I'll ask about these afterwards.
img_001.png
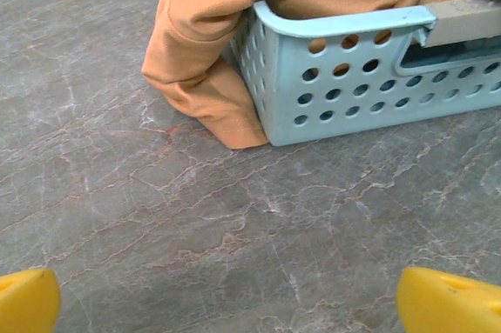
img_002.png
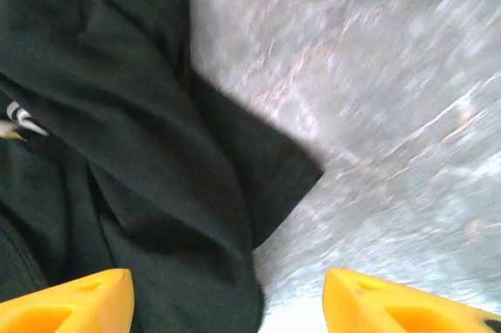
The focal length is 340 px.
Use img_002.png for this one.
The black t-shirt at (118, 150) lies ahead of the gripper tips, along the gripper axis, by 3 inches.
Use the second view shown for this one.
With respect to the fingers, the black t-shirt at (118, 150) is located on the left.
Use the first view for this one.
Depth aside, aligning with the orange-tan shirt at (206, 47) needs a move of 0 inches to the left and 2 inches up.
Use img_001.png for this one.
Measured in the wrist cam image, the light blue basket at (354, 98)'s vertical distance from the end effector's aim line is 1 inch up.
